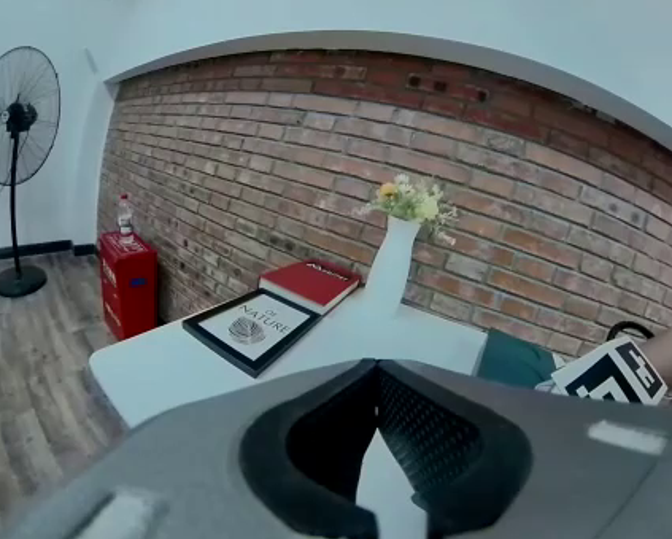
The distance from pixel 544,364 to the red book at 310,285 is 20 inches.
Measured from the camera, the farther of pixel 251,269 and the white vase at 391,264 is pixel 251,269.
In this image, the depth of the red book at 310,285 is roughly 22 inches.
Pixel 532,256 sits 20 inches from the camera.
